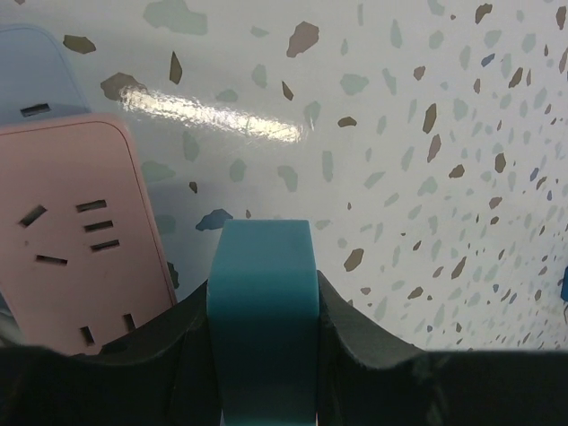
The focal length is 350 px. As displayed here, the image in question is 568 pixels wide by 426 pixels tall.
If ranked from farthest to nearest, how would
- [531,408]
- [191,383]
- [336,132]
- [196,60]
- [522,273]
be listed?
[522,273] > [336,132] > [196,60] > [191,383] > [531,408]

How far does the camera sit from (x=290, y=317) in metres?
0.095

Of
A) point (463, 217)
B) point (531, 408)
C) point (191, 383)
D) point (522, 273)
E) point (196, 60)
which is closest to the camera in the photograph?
point (531, 408)

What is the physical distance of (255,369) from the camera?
0.102m

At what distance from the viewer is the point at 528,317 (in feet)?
1.490

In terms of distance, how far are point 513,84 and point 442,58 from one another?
3.78 inches

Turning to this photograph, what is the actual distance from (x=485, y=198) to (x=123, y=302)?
12.08 inches

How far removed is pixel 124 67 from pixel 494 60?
260 millimetres

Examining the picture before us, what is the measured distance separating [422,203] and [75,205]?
0.755ft

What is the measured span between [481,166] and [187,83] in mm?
252

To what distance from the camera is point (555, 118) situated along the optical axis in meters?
0.335

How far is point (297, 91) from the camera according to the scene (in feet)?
0.607

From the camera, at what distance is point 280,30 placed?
6.72 inches

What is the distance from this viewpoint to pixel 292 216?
20.8 cm

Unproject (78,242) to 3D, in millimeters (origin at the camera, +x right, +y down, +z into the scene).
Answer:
(-70, 10, 120)

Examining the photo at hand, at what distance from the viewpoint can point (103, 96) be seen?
142 millimetres

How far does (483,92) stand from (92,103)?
10.47 inches

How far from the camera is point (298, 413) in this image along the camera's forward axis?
0.361ft

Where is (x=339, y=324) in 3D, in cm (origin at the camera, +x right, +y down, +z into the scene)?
(1.4, 2.7, 8.5)

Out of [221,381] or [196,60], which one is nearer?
[221,381]

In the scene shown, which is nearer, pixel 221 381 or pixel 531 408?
pixel 531 408

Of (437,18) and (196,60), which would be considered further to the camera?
(437,18)

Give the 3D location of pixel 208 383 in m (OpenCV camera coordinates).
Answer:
(-0.021, 0.048, 0.099)
